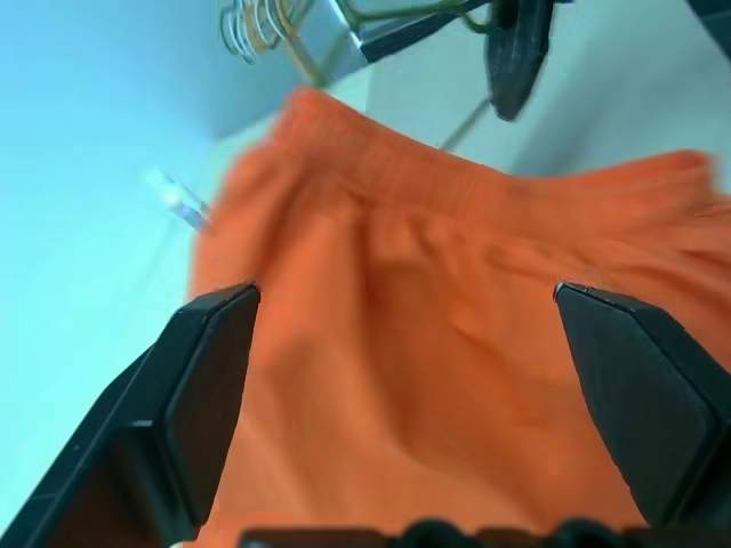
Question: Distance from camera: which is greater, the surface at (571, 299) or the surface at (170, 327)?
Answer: surface at (571, 299)

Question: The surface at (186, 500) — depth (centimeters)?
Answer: 6.8

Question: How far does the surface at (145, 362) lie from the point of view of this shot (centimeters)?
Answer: 6.9

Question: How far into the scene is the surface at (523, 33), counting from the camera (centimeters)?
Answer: 22.5

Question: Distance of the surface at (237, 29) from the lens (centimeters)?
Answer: 68.5

